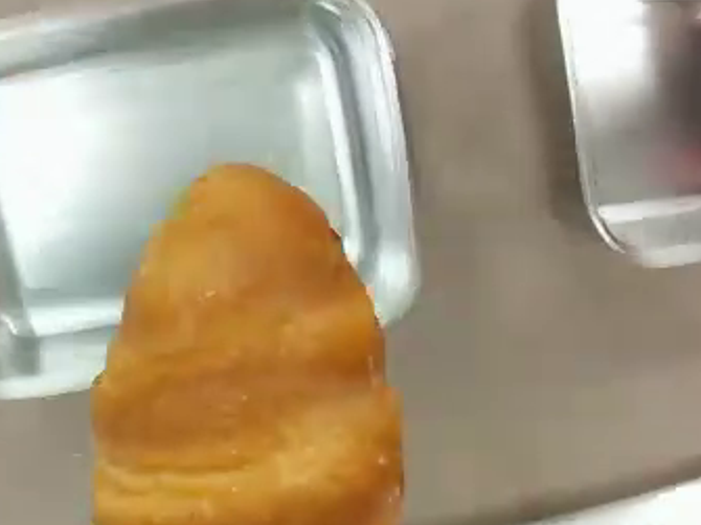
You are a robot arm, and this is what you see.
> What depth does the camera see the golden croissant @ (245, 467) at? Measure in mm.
97
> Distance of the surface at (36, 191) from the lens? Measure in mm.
297
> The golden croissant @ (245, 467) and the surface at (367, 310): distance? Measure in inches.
1.2
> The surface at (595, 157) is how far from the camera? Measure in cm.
34.2
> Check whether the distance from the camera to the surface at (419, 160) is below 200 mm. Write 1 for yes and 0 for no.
0
